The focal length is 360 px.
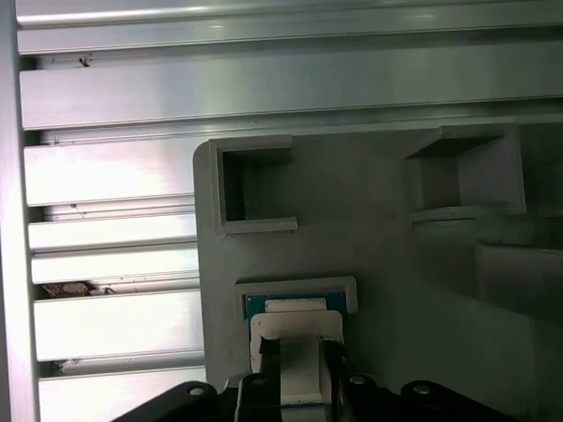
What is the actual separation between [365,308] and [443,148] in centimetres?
8.5

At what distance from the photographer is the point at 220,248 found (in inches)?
7.04

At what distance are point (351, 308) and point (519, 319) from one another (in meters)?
0.092

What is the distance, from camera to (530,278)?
0.149 metres

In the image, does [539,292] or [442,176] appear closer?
[539,292]

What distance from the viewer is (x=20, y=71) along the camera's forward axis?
0.614 feet

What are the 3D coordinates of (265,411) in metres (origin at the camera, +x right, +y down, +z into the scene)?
(-0.004, 0.053, 0.093)

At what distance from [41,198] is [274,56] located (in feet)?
0.466

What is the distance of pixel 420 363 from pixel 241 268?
0.338ft

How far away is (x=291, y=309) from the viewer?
0.166 meters

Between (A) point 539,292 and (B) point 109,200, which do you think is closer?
(A) point 539,292

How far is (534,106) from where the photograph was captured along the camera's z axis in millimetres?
196

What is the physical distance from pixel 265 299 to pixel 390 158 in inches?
3.69

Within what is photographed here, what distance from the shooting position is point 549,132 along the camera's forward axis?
0.188 metres

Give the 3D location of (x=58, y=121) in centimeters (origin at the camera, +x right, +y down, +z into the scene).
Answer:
(-11.6, -4.7, 18.6)

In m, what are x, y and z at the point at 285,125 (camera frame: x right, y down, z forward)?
(0.002, -0.045, 0.191)

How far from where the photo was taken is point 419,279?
18.2 centimetres

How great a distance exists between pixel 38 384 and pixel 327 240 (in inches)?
6.48

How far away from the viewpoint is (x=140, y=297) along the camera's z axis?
0.183 metres

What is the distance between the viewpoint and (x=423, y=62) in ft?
0.633
